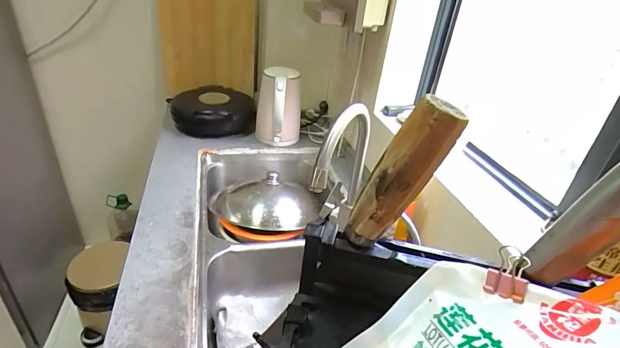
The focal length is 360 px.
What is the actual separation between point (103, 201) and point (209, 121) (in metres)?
0.857

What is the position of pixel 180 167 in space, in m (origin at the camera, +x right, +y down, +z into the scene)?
(-0.381, -0.018, 1.069)

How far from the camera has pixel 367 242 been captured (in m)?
0.237

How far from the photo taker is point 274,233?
0.941m

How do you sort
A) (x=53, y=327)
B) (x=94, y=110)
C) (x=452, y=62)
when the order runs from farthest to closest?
(x=94, y=110)
(x=53, y=327)
(x=452, y=62)

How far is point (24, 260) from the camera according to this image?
169.2 centimetres

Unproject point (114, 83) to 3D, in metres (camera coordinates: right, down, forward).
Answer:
(-0.797, -0.370, 1.482)

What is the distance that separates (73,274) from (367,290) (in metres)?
1.363

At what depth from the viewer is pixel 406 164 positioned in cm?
19.7

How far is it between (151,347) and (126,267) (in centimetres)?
19.9

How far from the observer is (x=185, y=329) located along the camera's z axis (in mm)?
600

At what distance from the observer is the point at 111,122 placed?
155.8 cm

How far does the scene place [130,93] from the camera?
4.909 feet

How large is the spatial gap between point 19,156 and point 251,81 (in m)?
1.017

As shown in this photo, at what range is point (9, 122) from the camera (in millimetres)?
1431

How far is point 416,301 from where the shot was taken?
21.2 centimetres

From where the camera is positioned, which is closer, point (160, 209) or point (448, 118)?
point (448, 118)

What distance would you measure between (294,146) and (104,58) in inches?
33.98

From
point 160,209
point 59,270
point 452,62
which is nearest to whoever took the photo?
point 160,209

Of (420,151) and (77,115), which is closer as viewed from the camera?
(420,151)

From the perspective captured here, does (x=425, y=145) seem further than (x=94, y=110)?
No

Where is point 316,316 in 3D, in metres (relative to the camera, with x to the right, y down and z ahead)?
(0.005, 0.102, 0.260)

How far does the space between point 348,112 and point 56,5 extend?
1308 mm
